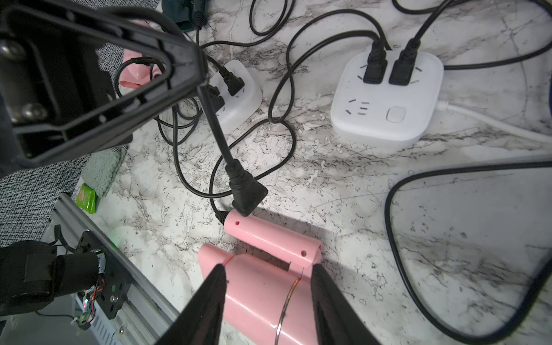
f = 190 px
To line up with the white socket block near [242, 104], the gripper should sidestep left.
Left/right direction to push the black plug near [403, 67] to the pink blow dryer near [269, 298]: left.
Pushing the black plug to the white socket block near [242, 104] moves it, in depth from the camera, farther
